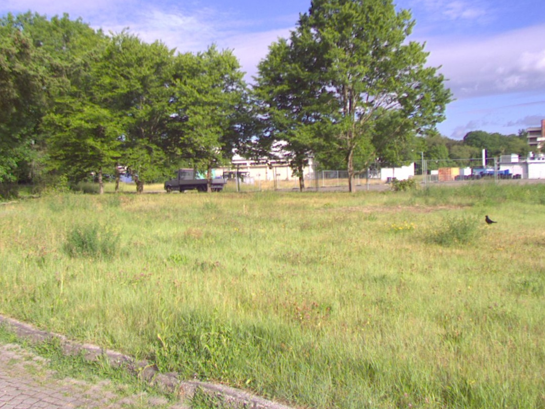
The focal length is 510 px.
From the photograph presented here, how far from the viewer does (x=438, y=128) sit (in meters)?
26.9

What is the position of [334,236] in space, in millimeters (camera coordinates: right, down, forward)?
(1338, 679, 11375)

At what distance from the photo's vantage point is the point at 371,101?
27.4 m

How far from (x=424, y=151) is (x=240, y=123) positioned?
11728 mm

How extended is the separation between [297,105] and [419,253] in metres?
21.1

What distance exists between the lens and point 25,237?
9.95 meters

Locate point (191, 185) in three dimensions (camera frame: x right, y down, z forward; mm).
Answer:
(-7706, -1688, 47216)

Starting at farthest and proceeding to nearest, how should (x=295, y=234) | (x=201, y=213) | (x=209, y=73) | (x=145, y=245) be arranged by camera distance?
(x=209, y=73)
(x=201, y=213)
(x=295, y=234)
(x=145, y=245)

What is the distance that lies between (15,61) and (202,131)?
15923 mm

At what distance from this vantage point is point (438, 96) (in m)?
25.8

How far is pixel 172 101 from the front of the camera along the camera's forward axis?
109 feet

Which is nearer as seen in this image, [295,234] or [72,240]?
[72,240]

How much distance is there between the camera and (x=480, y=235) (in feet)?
35.1

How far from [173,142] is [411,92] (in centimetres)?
1730

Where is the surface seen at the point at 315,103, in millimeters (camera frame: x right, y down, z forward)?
(2195, -5145, 26547)

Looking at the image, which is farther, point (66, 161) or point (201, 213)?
point (66, 161)

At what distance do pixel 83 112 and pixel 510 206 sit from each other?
82.5 feet

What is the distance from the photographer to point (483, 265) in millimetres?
8218

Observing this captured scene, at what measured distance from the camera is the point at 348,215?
16.2 m

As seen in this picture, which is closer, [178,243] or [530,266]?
[530,266]

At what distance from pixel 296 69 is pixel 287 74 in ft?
3.60

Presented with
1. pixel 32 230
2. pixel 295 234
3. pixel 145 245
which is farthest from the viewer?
pixel 295 234

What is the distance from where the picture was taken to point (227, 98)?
3167 cm
